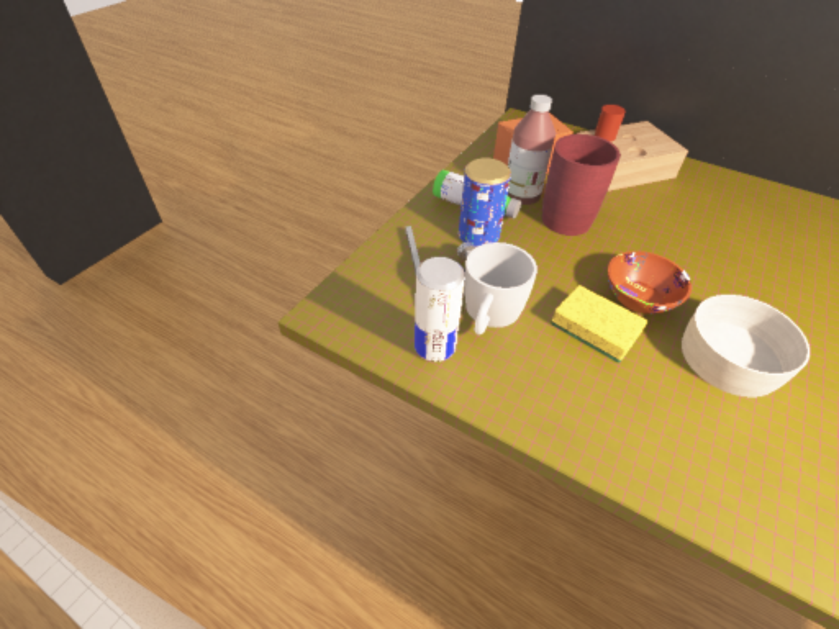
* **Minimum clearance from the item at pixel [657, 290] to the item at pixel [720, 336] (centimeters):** 1.9
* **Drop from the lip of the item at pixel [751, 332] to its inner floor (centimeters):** 4.7
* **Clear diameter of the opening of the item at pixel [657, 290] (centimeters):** 10.4
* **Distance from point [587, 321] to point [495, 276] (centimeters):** 14.1
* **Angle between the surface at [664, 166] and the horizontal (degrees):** 90
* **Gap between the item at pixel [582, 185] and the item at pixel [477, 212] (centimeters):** 7.7
